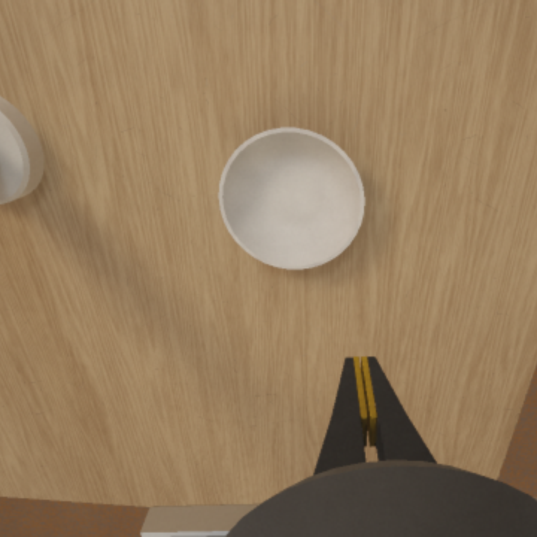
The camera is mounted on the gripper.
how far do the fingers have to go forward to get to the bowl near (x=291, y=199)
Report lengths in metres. approx. 0.220 metres
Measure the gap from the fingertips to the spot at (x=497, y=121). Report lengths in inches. approx. 9.9 inches
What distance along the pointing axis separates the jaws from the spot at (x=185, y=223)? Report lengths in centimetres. approx. 23.0 centimetres
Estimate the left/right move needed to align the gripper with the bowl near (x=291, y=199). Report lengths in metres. 0.036 metres left
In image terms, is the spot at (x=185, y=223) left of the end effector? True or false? true
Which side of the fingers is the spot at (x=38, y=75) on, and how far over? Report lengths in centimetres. 22.7 centimetres left
